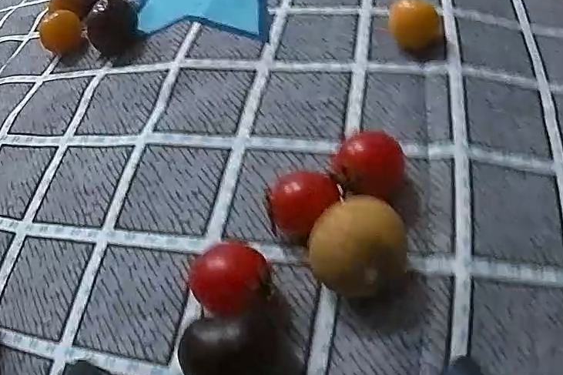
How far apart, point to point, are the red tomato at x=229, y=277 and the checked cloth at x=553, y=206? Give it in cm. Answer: They're about 10.6 cm apart.
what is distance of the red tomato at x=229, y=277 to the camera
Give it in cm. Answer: Somewhere near 12.2 cm.
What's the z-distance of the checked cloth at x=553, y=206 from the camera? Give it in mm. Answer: The depth is 136 mm.
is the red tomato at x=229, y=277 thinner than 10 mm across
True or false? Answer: false
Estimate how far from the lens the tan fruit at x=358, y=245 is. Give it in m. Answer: Maybe 0.117 m.
